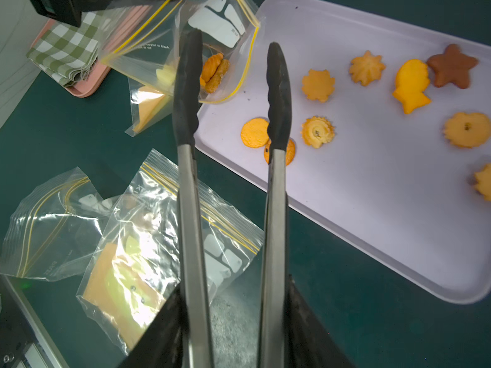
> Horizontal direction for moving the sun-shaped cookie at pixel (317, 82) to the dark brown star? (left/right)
right
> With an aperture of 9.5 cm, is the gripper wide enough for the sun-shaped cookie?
yes
